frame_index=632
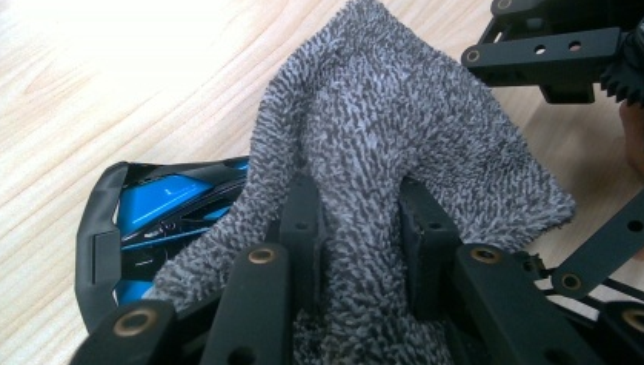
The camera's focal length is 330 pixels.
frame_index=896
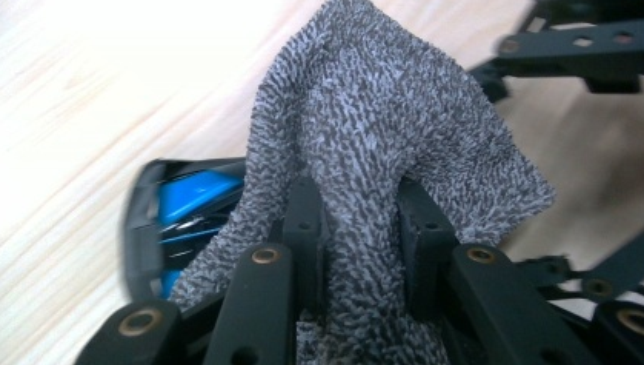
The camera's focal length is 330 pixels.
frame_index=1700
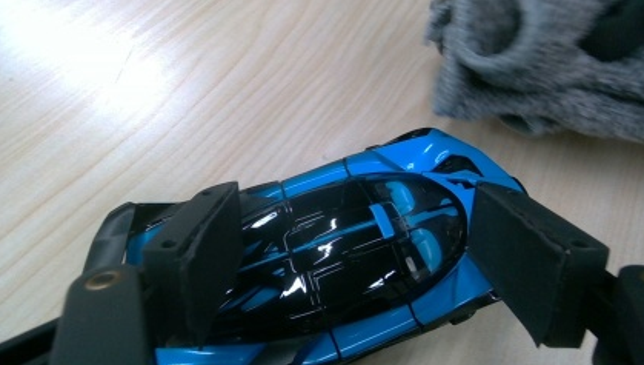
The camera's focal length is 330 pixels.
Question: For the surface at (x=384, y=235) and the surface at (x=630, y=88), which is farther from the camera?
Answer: the surface at (x=630, y=88)

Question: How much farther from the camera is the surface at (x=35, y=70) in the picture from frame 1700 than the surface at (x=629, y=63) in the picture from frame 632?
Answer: 3.2 in

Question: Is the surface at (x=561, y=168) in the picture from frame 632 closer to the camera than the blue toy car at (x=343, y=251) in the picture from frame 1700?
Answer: no

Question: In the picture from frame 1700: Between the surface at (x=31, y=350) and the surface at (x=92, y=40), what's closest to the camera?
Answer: the surface at (x=31, y=350)

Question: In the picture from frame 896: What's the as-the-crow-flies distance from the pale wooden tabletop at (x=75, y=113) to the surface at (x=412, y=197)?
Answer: 7.6 in

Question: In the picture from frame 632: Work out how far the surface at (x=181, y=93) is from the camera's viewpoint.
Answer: 7.1 in

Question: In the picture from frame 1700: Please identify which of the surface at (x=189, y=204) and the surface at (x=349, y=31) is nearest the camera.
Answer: the surface at (x=189, y=204)

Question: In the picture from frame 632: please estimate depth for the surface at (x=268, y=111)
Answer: 3.8 in

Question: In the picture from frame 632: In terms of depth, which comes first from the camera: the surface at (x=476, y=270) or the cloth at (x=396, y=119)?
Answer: the surface at (x=476, y=270)

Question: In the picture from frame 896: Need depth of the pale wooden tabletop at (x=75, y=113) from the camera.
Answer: 7.2 in

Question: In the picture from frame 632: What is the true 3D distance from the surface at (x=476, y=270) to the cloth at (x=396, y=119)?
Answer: 1.7 in

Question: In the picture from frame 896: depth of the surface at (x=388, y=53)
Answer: 3.8 in

